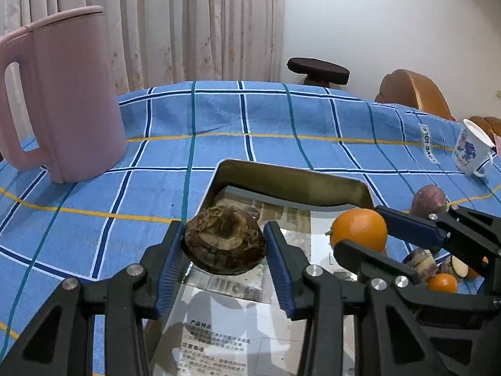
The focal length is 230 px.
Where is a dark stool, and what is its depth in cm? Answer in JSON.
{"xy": [322, 73], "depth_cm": 175.6}
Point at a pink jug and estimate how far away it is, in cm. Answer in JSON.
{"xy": [60, 53], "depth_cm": 16.9}
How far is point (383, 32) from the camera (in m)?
1.608
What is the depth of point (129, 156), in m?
0.302
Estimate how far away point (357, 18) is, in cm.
167.6
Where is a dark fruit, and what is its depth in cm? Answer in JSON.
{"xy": [223, 240], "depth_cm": 10.0}
